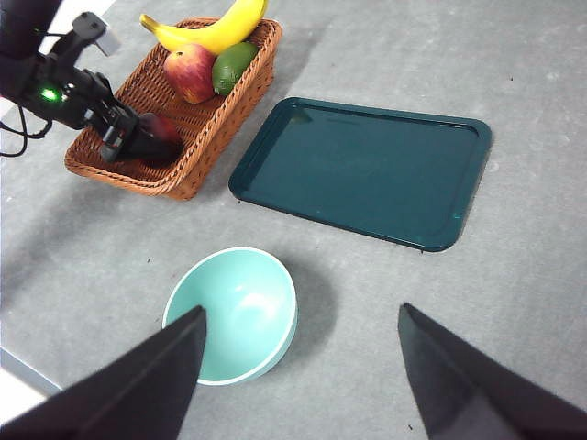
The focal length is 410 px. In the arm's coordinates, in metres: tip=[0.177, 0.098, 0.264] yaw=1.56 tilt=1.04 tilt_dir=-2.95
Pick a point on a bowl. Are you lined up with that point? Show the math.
Bowl: at (234, 313)
Where the gripper would land if lowered straight down: below the picture
Gap right in the picture ≈ -0.147 m
Gap up in the picture ≈ 0.117 m
Picture right, in the arm's axes = (cos(yaw), sin(yaw)) = (cos(1.56), sin(1.56)) = (0.011, 1.000)
Picture up, in the arm's axes = (-sin(yaw), cos(yaw)) = (-1.000, 0.011)
Move = gap right × picture right + gap up × picture up = -0.147 × (0.011, 1.000) + 0.117 × (-1.000, 0.011) = (-0.119, -0.146) m
Goal = tip + move = (0.177, 0.098) + (-0.119, -0.146) = (0.058, -0.048) m
Length of the move = √((-0.119)² + (-0.146)²) = 0.188 m
Lined up (within 0.02 m)? 0.188 ≥ 0.02, so no
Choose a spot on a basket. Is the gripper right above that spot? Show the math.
Basket: at (189, 157)
Where the gripper would land if lowered straight down: below the picture
Gap right in the picture ≈ -0.185 m
Gap up in the picture ≈ 0.273 m
Picture right, in the arm's axes = (cos(yaw), sin(yaw)) = (cos(1.56), sin(1.56)) = (0.011, 1.000)
Picture up, in the arm's axes = (-sin(yaw), cos(yaw)) = (-1.000, 0.011)
Move = gap right × picture right + gap up × picture up = -0.185 × (0.011, 1.000) + 0.273 × (-1.000, 0.011) = (-0.275, -0.182) m
Goal = tip + move = (0.177, 0.098) + (-0.275, -0.182) = (-0.098, -0.084) m
Length of the move = √((-0.275)² + (-0.182)²) = 0.330 m
Lined up (within 0.02 m)? 0.330 ≥ 0.02, so no
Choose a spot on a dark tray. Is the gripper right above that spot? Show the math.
Dark tray: at (368, 168)
Where the gripper would land if lowered straight down: below the picture
Gap right in the picture ≈ 0.000 m
Gap up in the picture ≈ 0.264 m
Picture right, in the arm's axes = (cos(yaw), sin(yaw)) = (cos(1.56), sin(1.56)) = (0.011, 1.000)
Picture up, in the arm's axes = (-sin(yaw), cos(yaw)) = (-1.000, 0.011)
Move = gap right × picture right + gap up × picture up = 0.000 × (0.011, 1.000) + 0.264 × (-1.000, 0.011) = (-0.264, 0.003) m
Goal = tip + move = (0.177, 0.098) + (-0.264, 0.003) = (-0.087, 0.101) m
Length of the move = √((-0.264)² + 0.003²) = 0.264 m
Lined up (within 0.02 m)? 0.264 ≥ 0.02, so no
